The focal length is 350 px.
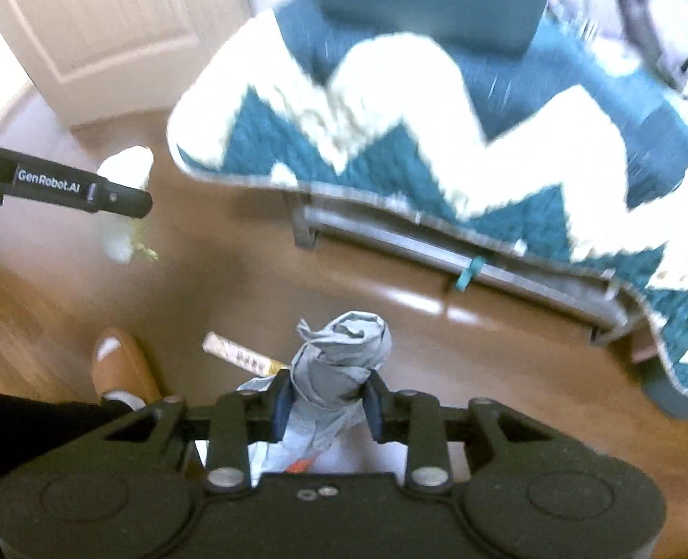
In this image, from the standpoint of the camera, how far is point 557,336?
1.683 ft

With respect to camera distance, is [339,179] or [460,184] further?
[339,179]

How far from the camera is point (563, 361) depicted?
0.495 m

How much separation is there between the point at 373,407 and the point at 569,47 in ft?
1.332

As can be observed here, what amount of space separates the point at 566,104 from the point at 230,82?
0.288m

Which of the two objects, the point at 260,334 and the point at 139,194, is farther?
the point at 260,334

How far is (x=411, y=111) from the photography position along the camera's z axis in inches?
9.74

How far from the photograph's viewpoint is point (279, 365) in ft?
1.690

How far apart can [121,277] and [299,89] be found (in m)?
0.547

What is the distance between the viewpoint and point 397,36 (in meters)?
0.226

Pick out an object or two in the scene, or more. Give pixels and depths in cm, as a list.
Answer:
- brown slipper [124, 371]: 46.1 cm
- crumpled grey paper wad [341, 357]: 12.1 cm

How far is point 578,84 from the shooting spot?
0.701 ft

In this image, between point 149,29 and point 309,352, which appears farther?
point 149,29

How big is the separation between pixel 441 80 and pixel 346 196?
0.192 meters

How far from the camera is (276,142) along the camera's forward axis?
13.09 inches

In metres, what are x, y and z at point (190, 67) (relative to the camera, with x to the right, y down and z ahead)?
(-0.362, -0.519, 0.657)

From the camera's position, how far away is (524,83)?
20.8 centimetres

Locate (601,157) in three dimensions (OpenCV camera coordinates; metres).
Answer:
(0.205, -0.100, 0.205)
